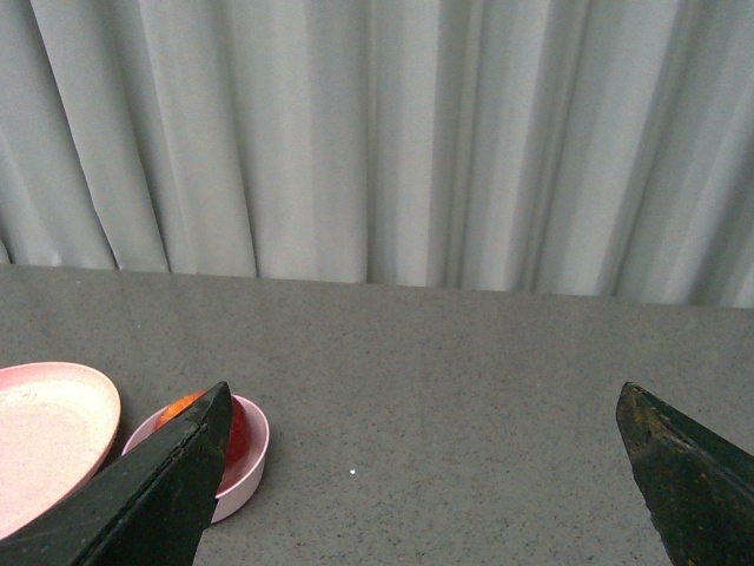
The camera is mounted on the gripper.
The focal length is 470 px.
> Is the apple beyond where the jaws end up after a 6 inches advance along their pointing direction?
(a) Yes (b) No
a
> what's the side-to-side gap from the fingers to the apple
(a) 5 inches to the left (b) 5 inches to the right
a
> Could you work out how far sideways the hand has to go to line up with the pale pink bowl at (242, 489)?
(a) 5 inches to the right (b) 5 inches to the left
b
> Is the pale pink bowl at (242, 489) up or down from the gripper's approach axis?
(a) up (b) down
b
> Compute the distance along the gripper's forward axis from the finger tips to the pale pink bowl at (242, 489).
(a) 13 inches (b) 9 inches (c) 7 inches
c
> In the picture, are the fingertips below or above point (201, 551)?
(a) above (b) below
a
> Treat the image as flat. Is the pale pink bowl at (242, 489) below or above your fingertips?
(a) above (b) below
b
